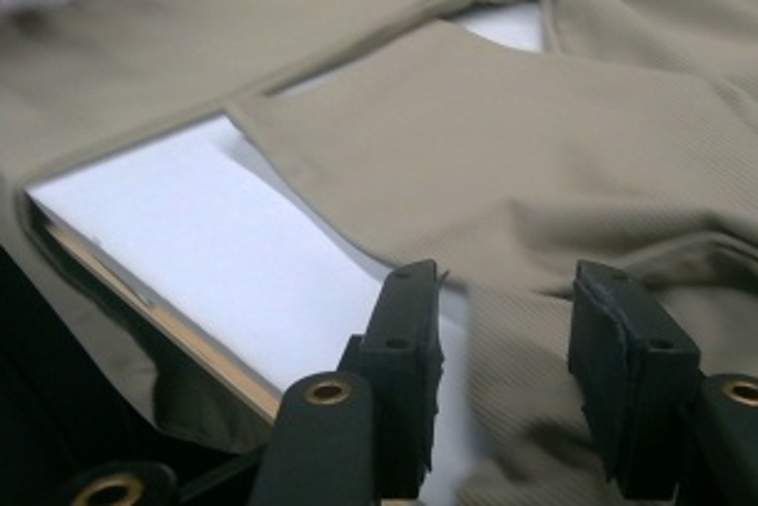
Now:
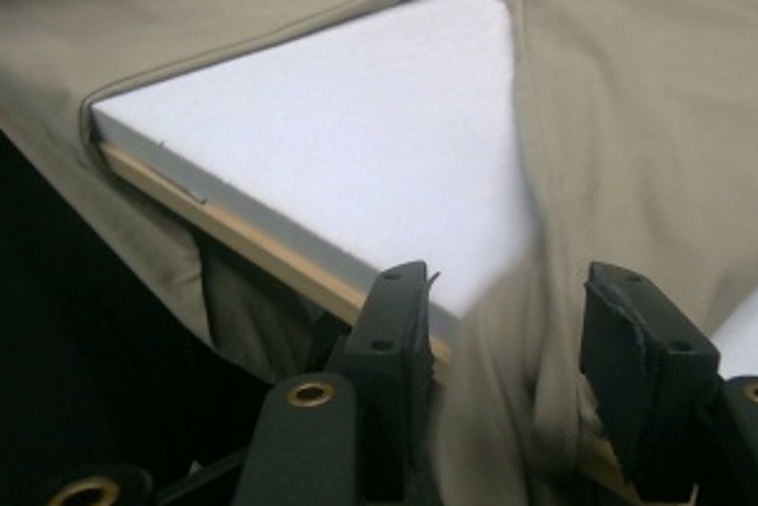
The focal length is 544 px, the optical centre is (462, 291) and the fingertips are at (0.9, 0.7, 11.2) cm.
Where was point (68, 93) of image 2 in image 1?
[2, 177]
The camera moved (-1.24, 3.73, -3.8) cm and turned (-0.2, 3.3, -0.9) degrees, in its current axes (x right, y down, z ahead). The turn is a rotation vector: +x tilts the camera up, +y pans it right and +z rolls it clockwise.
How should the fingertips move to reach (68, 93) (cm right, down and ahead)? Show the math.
Match in image 1: (2, 177)
Lens distortion: small
With the camera's turn undone = (2, 177) rotated by (0.2, -3.3, 0.9) degrees = (-53, 161)
Parallax in x = -53 - 68 = -121 px
Pixels from centre = -53 - 462 = -515 px
Depth = (focal length × move right - pixels from centre × move ahead) / parallax = (544 × (-1.24) - (-515) × (-3.8)) / (-121) = (-674.56 - 1957) / (-121) = -2631.56 / (-121) = 21.7 cm
Right of the camera ≈ -15.9 cm
Down from the camera ≈ -8.0 cm
From the fingertips = (right, down, depth) - fingertips = (-15.9, -8.0, 21.7) - (0.9, 0.7, 11.2) = (-16.8, -8.7, 10.5) cm
Would the fingertips close on that exact spot? no
